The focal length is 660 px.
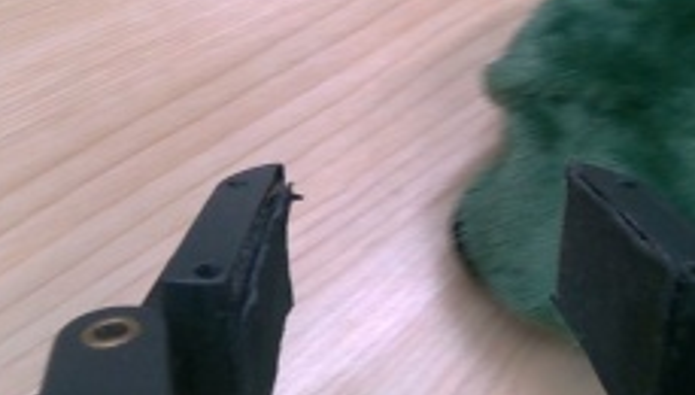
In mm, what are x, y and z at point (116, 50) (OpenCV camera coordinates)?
(-74, -47, 211)

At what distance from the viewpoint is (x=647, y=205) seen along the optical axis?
87 millimetres

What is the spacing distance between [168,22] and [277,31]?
1.43 inches

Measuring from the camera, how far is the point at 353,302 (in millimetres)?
174

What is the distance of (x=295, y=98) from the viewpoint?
205 mm

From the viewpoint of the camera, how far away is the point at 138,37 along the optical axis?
0.214 metres

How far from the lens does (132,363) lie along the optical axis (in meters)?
0.065

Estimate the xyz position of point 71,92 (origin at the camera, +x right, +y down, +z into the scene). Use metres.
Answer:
(-0.085, -0.032, 0.202)

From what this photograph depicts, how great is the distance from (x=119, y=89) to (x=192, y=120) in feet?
0.086

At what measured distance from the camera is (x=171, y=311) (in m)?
0.074

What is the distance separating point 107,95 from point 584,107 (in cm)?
13.9

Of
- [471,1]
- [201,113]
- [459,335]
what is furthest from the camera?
[471,1]

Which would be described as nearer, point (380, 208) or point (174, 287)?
point (174, 287)

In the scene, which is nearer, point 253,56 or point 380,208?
point 380,208

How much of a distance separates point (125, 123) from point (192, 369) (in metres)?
0.138

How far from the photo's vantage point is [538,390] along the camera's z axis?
165mm

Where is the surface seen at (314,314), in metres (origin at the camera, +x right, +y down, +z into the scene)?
(-0.009, 0.030, 0.172)

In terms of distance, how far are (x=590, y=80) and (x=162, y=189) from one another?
0.117 m

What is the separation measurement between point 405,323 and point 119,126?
0.102 meters

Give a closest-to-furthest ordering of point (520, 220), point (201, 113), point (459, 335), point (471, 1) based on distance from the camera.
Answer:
1. point (520, 220)
2. point (459, 335)
3. point (201, 113)
4. point (471, 1)

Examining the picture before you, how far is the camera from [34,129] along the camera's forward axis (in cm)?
19.6

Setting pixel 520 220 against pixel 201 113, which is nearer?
pixel 520 220

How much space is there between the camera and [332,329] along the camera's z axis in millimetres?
170
